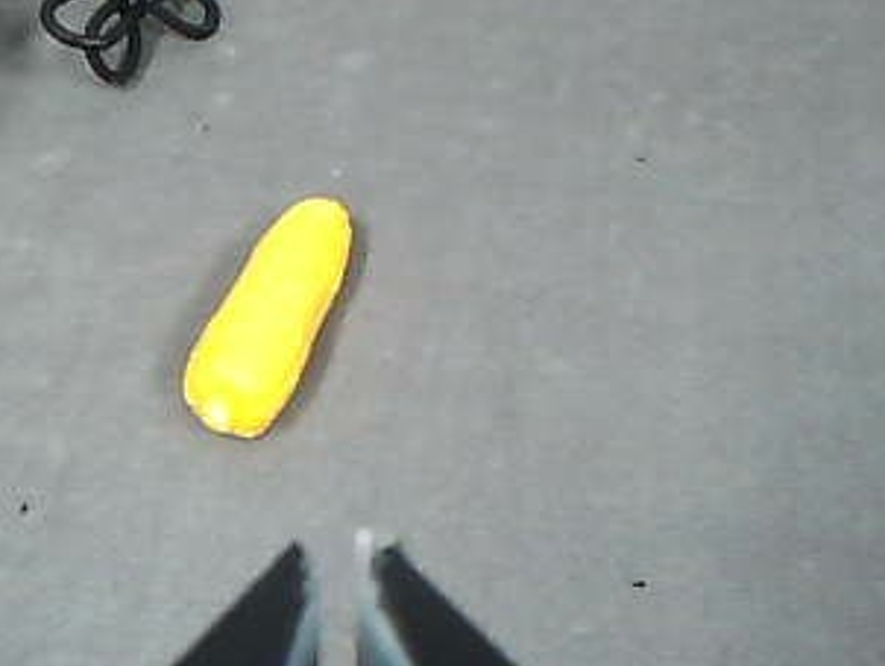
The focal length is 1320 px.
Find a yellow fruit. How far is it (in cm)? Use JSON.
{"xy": [273, 315], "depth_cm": 55.2}
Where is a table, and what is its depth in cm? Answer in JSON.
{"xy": [798, 206], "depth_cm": 64.3}
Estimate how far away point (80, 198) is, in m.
0.650
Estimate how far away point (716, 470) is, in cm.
54.6
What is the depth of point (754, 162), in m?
0.663
